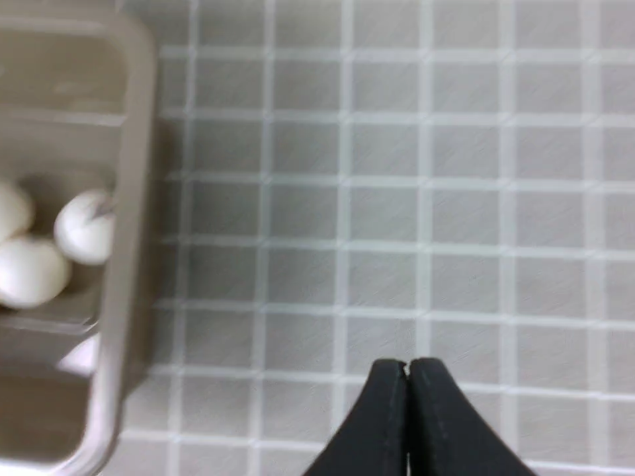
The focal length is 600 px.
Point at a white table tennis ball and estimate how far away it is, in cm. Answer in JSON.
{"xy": [27, 266], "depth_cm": 32.5}
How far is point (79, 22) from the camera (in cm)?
27.4
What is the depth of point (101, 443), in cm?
25.9
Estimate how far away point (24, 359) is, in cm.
35.5
